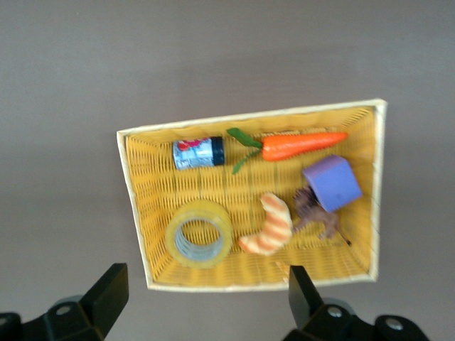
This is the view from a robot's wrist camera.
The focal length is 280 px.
If the arm carries something sideways from the tape at pixel (200, 256) to the croissant at pixel (275, 234), which direction does it move across the picture, right or left?
Answer: right
In image coordinates where x increases rightward, what sign, positive or negative, does the horizontal displacement from the croissant at pixel (275, 234) to the tape at pixel (200, 256) have?
Answer: negative
